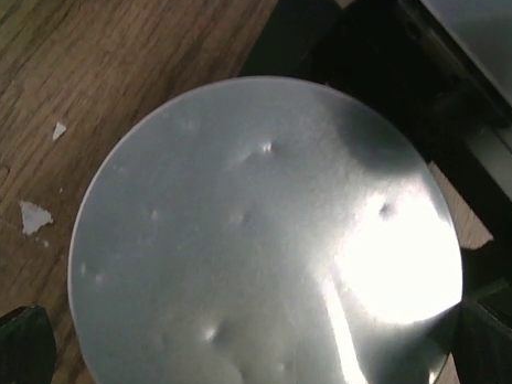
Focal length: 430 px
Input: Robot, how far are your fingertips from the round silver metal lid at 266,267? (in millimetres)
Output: 15 mm
